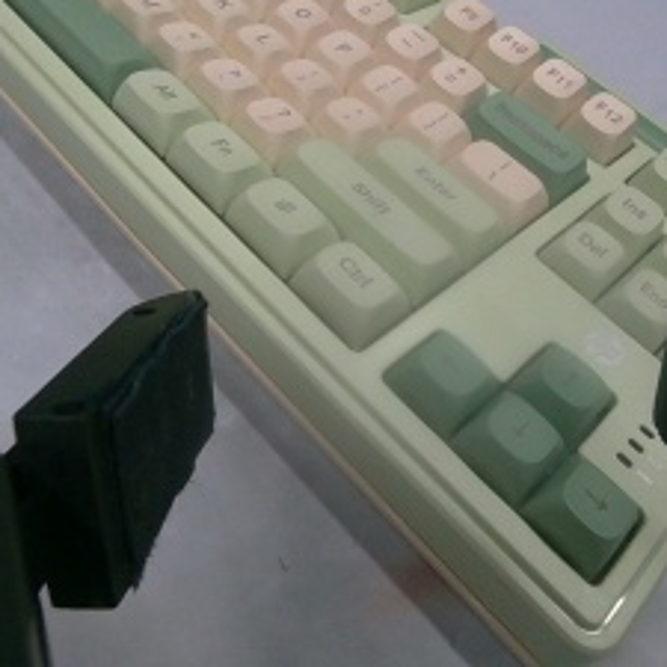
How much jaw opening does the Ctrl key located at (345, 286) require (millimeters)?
Around 22 millimeters
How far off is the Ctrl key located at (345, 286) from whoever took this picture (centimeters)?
Around 13.9 centimeters
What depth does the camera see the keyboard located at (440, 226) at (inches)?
Around 6.2 inches
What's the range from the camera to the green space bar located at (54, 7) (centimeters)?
Around 17.3 centimeters
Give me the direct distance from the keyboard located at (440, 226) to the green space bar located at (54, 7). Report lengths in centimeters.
Around 12.0 centimeters
